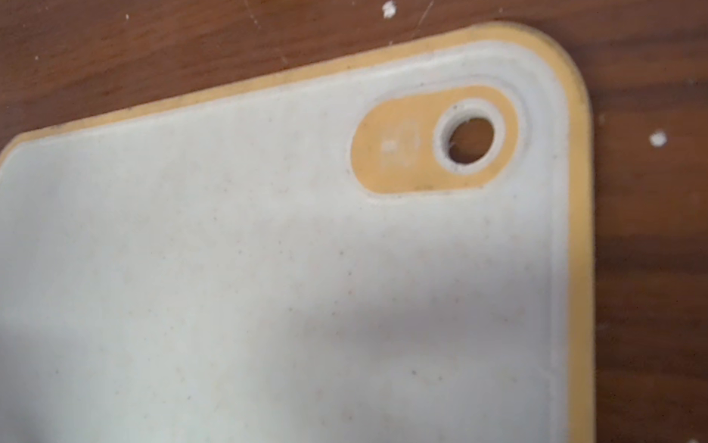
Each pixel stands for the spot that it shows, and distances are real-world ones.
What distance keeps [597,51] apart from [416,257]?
0.059 metres

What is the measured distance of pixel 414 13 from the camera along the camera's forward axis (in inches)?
5.68

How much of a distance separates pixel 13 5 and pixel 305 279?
25.7 centimetres

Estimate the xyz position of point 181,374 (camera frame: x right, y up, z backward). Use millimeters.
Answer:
(-54, -45, -155)

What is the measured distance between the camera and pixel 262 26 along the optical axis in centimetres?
17.2

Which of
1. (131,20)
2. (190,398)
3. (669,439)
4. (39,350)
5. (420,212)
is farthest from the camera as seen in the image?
(131,20)

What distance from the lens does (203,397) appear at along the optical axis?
0.489 feet

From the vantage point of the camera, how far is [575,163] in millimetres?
114

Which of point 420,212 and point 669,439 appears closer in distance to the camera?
point 669,439

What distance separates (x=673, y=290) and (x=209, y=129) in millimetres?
137

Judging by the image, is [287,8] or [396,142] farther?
[287,8]

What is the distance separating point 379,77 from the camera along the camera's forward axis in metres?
0.143

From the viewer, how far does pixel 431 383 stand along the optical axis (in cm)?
11.9

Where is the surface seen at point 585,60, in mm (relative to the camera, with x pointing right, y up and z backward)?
(52, 34, -120)

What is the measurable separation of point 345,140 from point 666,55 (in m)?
0.076

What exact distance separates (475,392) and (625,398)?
29mm

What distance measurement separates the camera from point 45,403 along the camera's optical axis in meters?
0.185

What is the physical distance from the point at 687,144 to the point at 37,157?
242 millimetres

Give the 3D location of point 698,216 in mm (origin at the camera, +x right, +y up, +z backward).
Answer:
(66, 1, -104)

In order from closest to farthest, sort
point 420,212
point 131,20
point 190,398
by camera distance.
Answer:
point 420,212 → point 190,398 → point 131,20

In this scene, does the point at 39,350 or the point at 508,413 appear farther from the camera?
the point at 39,350

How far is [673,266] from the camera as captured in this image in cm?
10.4

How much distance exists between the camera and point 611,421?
0.337 feet
